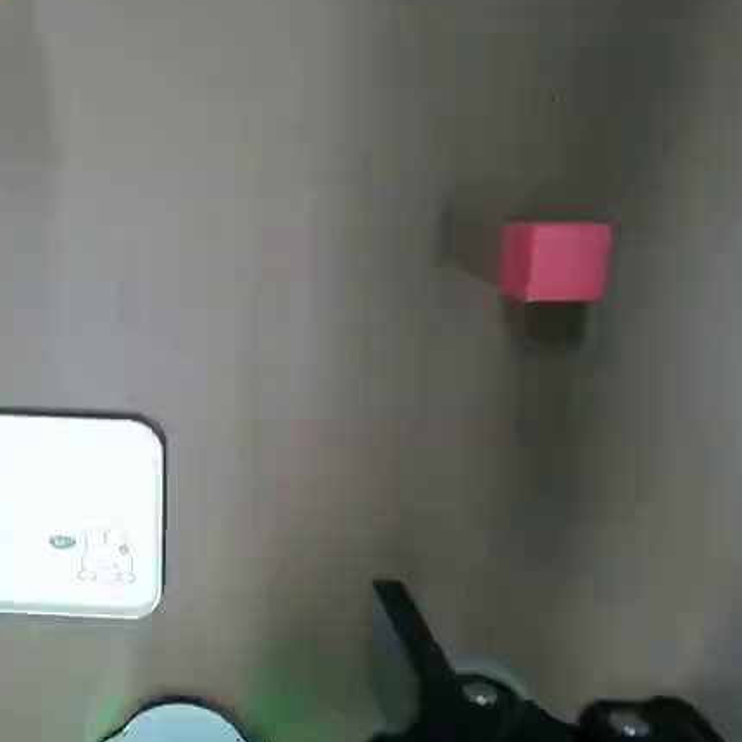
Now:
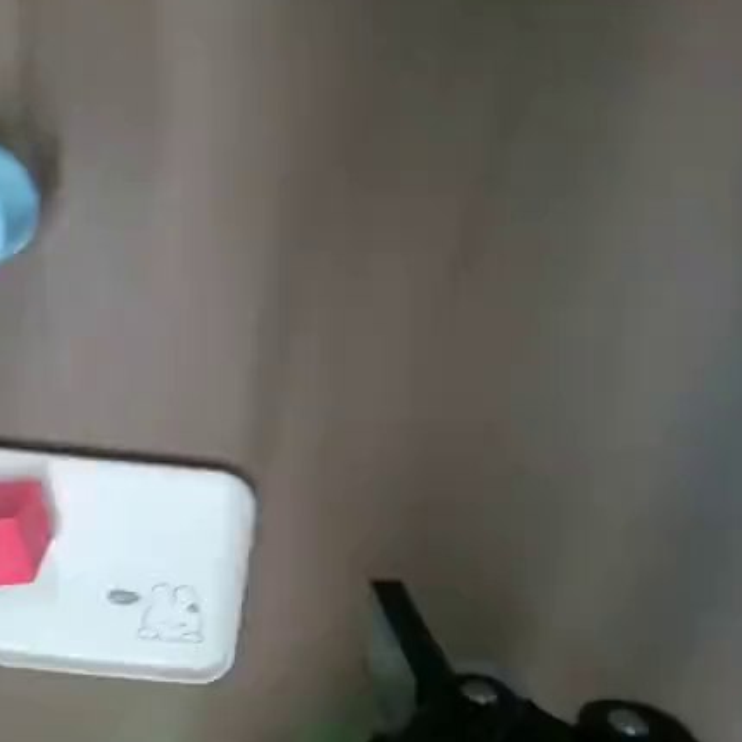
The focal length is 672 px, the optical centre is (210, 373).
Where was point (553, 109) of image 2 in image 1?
[364, 98]
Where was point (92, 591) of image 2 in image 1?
[35, 537]
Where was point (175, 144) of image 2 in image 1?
[67, 148]
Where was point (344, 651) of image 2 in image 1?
[259, 582]
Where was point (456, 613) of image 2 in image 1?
[352, 541]
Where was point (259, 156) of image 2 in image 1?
[134, 153]
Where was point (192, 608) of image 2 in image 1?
[123, 549]
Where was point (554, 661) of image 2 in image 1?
[447, 582]
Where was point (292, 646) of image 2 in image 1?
[212, 580]
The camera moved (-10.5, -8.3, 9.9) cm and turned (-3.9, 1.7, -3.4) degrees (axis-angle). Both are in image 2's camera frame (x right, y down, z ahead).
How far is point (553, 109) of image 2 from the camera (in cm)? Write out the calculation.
Match in image 1: (364, 98)
Lens distortion: small
With the camera's turn undone = (364, 98) rotated by (3.9, -1.7, 3.4) degrees = (365, 55)
Disparity in x = 365 − 553 = -188 px
Pixels from centre = 365 − 210 = 155 px
Depth = (focal length × move right − pixels from centre × move ahead) / disparity = (672 × (-10.5) − 155 × 9.9) / (-188) = (-7056 − 1534.5) / (-188) = -8590.5 / (-188) = 45.7 cm
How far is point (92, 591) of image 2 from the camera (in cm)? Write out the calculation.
Match in image 1: (35, 537)
Lens distortion: small
With the camera's turn undone = (35, 537) rotated by (3.9, -1.7, 3.4) degrees = (8, 479)
Disparity in y = 479 − 591 = -112 px
Pixels from centre = 479 − 373 = 106 px
Depth = (focal length × move down − pixels from centre × move ahead) / disparity = (672 × (-8.3) − 106 × 9.9) / (-112) = (-5577.6 − 1049.4) / (-112) = -6627 / (-112) = 59.2 cm
